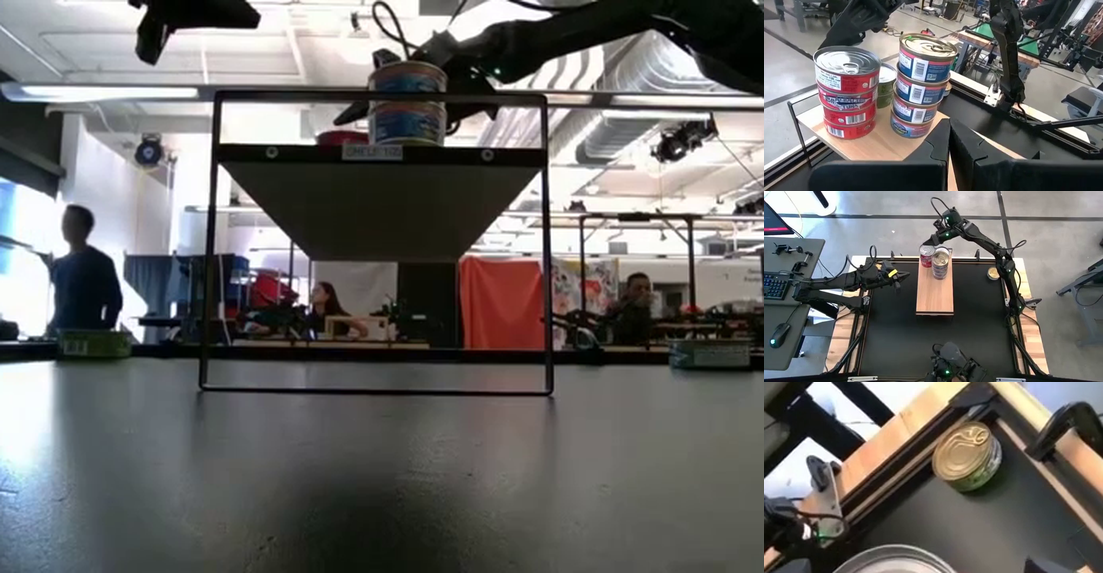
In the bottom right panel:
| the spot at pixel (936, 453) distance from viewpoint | 52.8 cm |
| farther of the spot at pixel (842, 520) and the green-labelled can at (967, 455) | the spot at pixel (842, 520) |
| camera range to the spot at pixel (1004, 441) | 50.8 cm |
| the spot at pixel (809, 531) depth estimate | 59.7 cm |
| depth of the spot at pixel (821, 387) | 88.3 cm |
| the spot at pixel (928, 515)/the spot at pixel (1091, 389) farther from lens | the spot at pixel (1091, 389) |
